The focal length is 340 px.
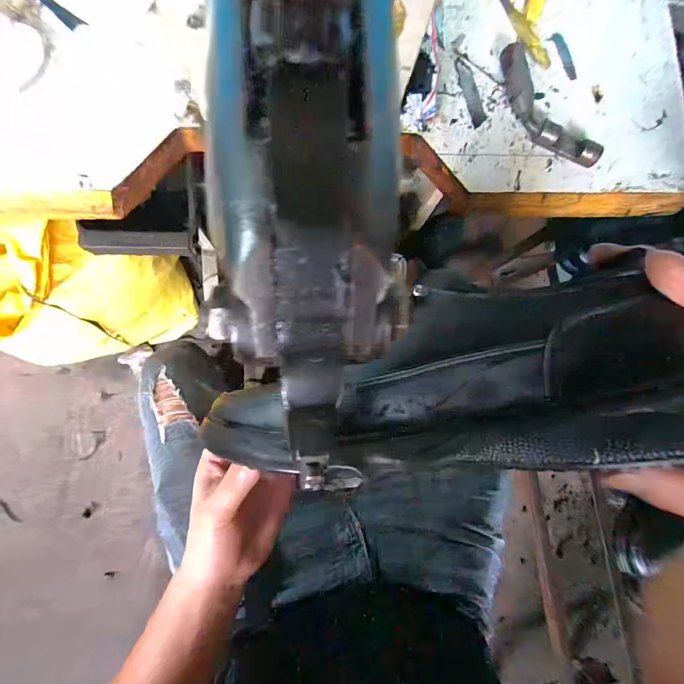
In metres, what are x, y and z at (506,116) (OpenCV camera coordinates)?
(0.192, -0.265, 0.395)

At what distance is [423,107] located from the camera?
0.36m

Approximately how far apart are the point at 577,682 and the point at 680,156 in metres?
0.58

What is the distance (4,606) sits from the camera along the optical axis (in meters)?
0.91

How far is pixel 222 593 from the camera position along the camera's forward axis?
26.7 cm

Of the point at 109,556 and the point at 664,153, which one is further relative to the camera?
the point at 109,556

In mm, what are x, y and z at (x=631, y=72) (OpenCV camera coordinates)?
(357, -333, 416)

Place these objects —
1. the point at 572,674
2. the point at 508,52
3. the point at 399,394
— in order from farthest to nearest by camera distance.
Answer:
the point at 508,52 → the point at 572,674 → the point at 399,394

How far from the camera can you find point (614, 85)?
0.41 m

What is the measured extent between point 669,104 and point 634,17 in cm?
11.6

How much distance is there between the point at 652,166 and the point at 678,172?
0.03 metres

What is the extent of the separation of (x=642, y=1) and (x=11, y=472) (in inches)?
67.35

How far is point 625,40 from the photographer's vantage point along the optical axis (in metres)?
0.42

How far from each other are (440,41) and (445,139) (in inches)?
4.63

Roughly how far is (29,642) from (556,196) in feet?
5.25

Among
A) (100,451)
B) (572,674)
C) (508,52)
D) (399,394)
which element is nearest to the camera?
(399,394)

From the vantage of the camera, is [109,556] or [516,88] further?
[109,556]

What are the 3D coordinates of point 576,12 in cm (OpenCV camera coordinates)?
(28.6, -40.1, 41.1)

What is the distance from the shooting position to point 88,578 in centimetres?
104.4

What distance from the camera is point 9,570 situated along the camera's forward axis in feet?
3.24

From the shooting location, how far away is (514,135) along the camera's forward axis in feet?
1.29

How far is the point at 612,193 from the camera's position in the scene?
1.320ft

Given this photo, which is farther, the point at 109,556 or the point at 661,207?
the point at 109,556
